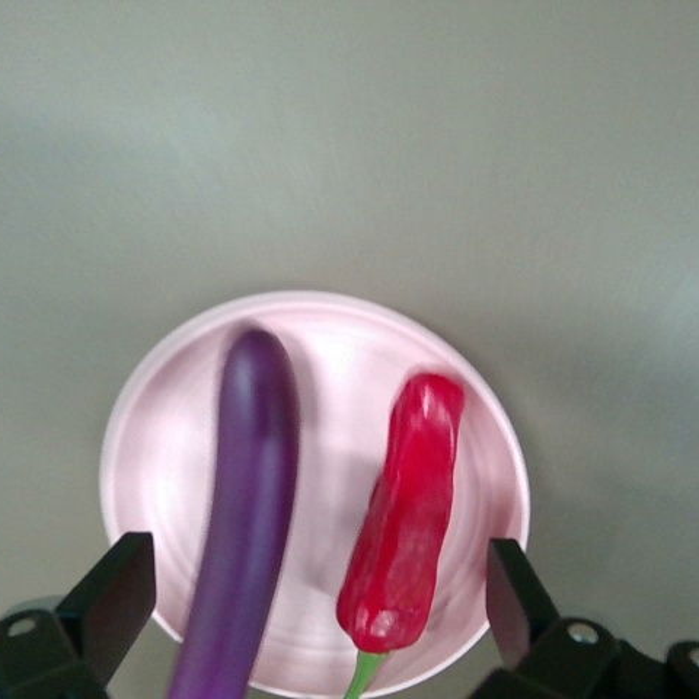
The lateral correction needed for the glossy red chili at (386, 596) is to the right.
The lateral correction needed for the long purple eggplant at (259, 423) is to the left.
In the left-right direction, the pink plate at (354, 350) is displaced from the claw by 0.9 cm right.
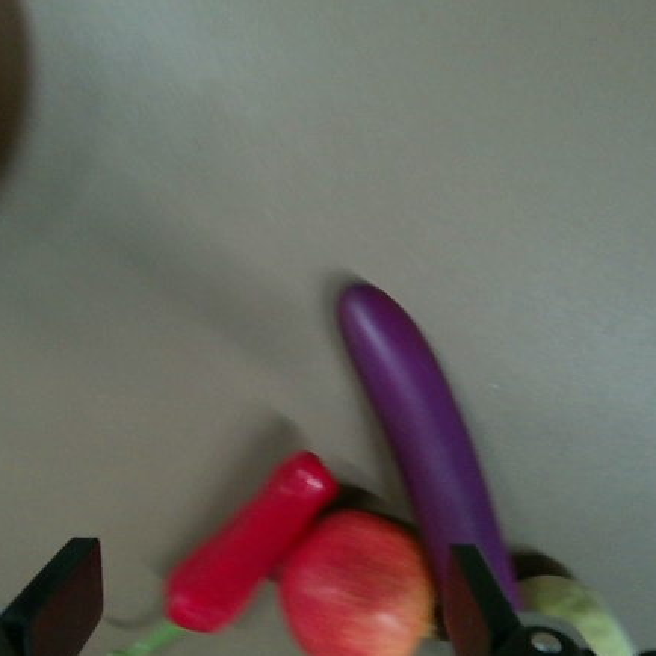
The lateral correction needed for the red fruit is to the right.
The lateral correction needed for the long purple eggplant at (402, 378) is to the right.
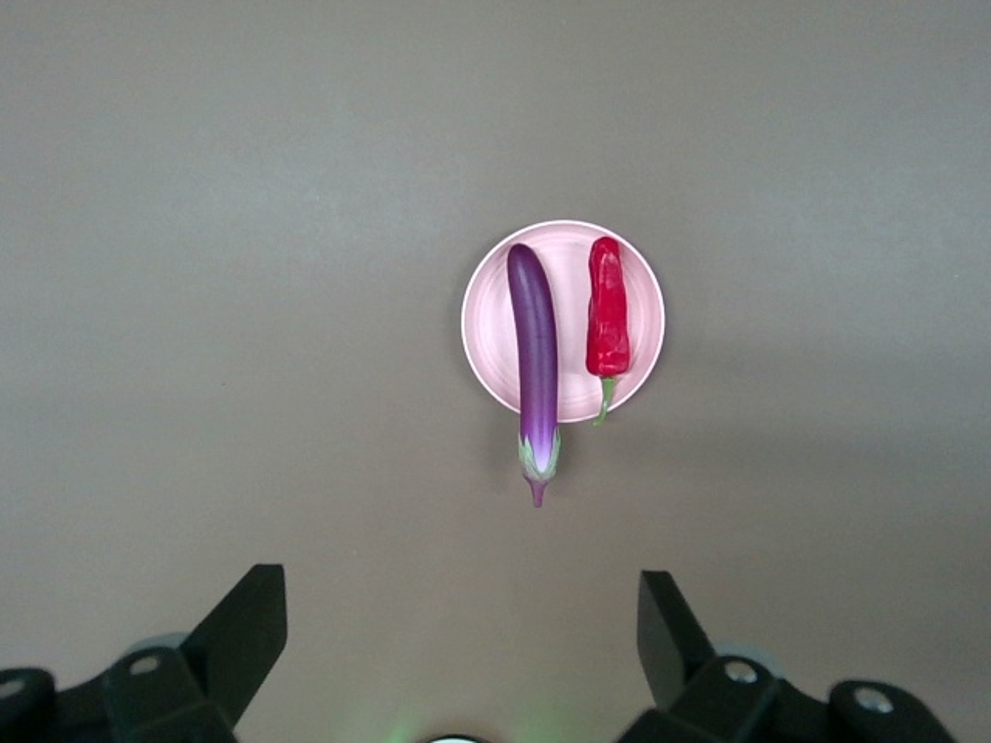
The lateral correction needed for the glossy red chili is to the right.
The lateral correction needed for the long purple eggplant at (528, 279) is to the right.
